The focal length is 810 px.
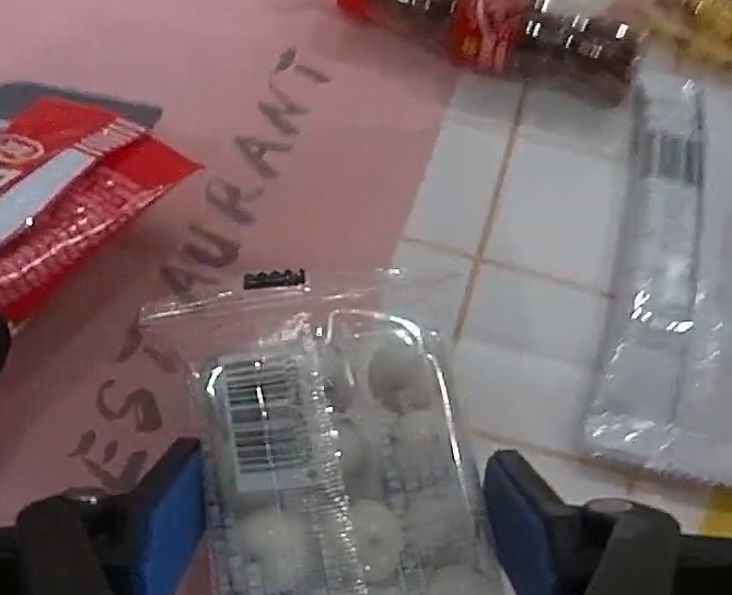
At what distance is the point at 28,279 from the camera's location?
17.2cm

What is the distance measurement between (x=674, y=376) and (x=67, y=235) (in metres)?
0.15

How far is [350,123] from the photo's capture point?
24.3 centimetres

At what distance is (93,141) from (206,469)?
0.10 m

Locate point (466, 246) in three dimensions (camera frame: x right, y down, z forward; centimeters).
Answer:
(2.7, -1.4, 21.9)

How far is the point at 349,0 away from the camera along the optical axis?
255 mm

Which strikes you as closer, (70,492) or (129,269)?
(70,492)

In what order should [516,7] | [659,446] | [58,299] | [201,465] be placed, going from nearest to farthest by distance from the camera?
[201,465]
[659,446]
[58,299]
[516,7]

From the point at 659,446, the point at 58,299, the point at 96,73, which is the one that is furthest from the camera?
the point at 96,73

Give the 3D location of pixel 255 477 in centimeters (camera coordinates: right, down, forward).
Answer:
(-1.8, 2.9, 13.1)

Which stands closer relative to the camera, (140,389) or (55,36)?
(140,389)

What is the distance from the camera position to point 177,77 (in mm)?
255

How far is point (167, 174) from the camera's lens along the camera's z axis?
0.19m

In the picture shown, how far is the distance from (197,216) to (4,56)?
112 millimetres

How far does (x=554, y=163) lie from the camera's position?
0.772ft

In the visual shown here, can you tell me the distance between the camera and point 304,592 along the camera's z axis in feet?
0.41

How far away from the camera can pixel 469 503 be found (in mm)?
130

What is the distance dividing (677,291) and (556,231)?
3.8cm

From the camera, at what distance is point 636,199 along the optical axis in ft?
0.75

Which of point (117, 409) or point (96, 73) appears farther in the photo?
point (96, 73)

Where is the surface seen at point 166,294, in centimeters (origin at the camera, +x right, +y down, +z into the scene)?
(-5.2, -0.1, 21.0)

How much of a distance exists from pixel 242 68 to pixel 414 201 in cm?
7.8

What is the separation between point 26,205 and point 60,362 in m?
0.04
